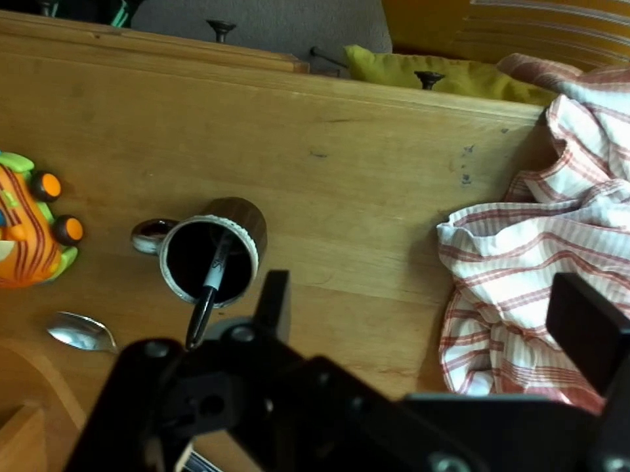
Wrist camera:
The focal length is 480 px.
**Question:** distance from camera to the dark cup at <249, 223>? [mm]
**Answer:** 384 mm.

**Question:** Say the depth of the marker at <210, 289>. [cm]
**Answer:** 37.3 cm.

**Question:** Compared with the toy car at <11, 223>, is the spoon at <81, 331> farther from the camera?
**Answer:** Yep.

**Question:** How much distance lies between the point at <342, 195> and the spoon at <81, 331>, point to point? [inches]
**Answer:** 11.5 in.

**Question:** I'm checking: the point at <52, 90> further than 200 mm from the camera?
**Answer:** Yep.

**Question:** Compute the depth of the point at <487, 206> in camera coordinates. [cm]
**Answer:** 40.8 cm.

